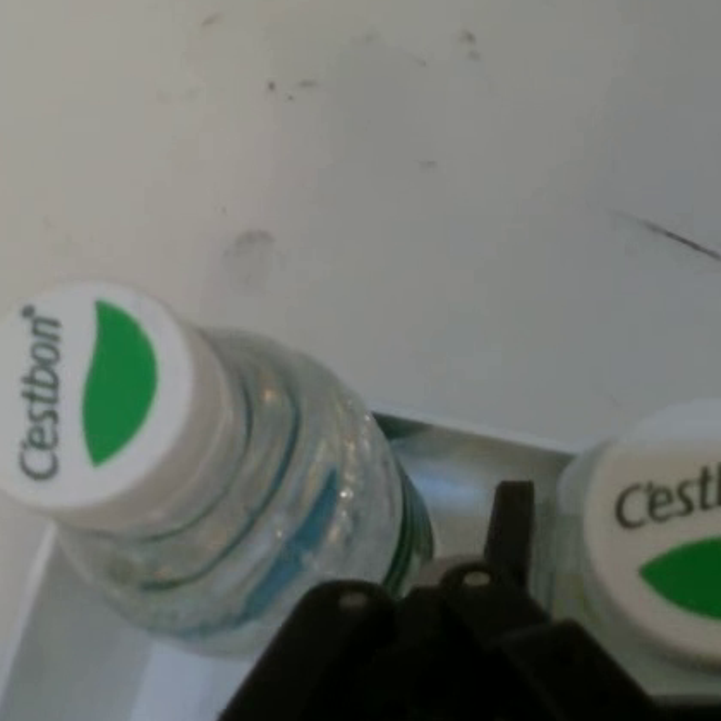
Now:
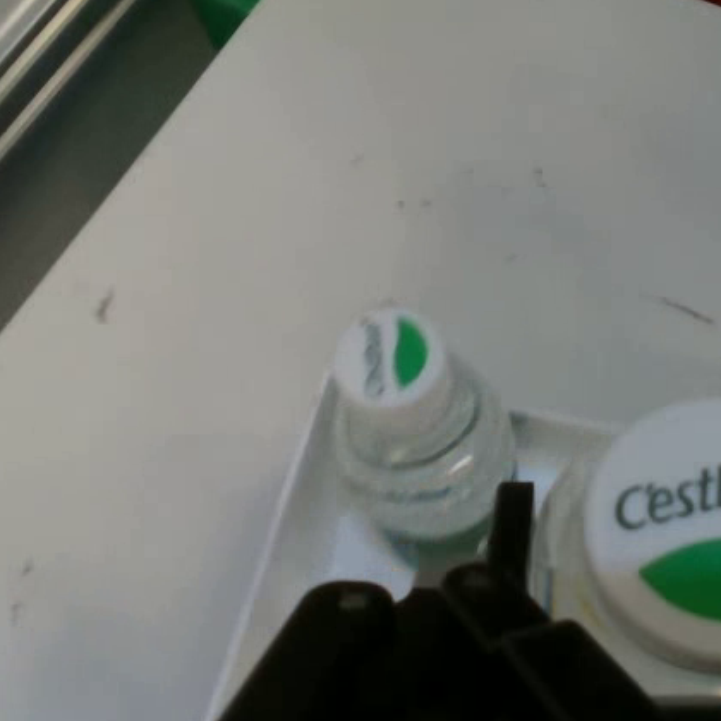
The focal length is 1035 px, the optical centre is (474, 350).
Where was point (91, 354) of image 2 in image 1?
out of view
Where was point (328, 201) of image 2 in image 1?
[169, 83]
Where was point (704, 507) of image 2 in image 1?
moved
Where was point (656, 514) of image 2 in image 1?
moved
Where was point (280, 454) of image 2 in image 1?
hidden
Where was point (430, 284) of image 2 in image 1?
[312, 203]
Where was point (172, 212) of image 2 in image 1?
out of view
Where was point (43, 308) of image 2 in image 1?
out of view
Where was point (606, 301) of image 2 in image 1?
[566, 228]
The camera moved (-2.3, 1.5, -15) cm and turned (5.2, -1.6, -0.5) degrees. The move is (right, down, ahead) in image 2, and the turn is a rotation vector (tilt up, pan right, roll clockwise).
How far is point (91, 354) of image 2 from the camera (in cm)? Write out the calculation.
Match in image 1: out of view, so can't triangulate
Depth ≈ 51.4 cm
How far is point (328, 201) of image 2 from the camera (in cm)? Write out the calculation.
Match in image 1: (169, 83)
Lens distortion: small
Corrected for the turn = (169, 83) rotated by (-5.2, 1.6, 0.5) degrees = (207, 180)
Parallax in x = 207 - 328 = -121 px
Pixels from centre = 207 - 474 = -267 px
Depth = (focal length × move right - pixels from centre × move ahead) / parallax = (1035 × (-2.3) - (-267) × (-15)) / (-121) = (-2380.5 - 4005) / (-121) = -6385.5 / (-121) = 52.8 cm
